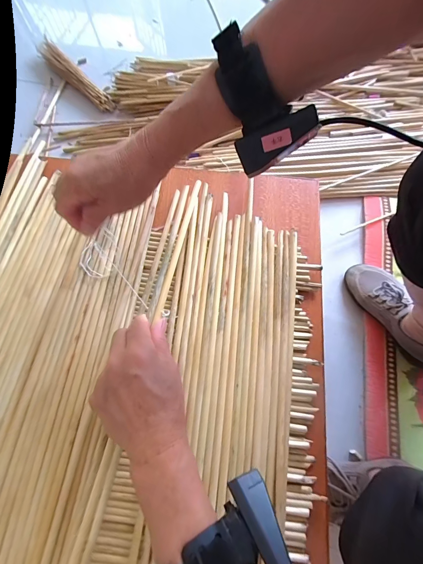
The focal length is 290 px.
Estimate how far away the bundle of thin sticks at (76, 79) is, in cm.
78.7
